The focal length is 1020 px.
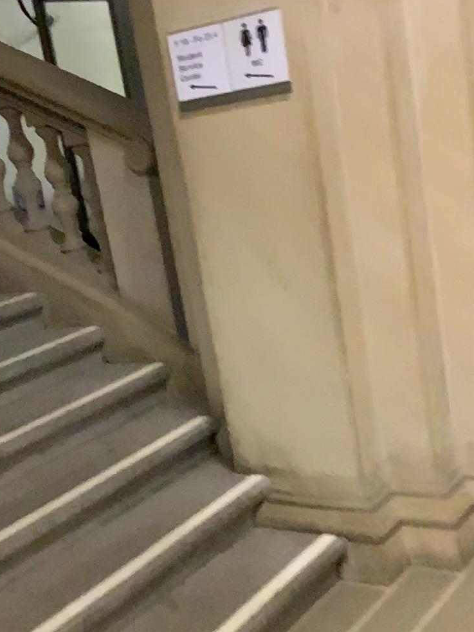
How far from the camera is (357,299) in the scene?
3.30 meters

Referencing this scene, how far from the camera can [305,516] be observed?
350cm

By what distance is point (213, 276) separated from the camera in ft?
11.5

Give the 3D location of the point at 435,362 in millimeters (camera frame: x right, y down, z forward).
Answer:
(657, 155, 3393)

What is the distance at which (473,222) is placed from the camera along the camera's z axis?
330 cm

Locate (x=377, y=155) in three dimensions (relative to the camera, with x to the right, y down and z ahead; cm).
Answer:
(44, -50, 326)

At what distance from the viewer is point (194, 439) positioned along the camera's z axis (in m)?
3.81

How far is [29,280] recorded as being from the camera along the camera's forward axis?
14.5 ft

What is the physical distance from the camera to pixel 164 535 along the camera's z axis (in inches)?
123

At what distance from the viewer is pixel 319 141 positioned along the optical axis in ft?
10.5

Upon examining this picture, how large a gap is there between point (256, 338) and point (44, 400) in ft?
2.83

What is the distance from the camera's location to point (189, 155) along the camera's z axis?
345 centimetres

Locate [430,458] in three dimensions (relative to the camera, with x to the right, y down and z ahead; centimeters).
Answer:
(66, 49, 347)
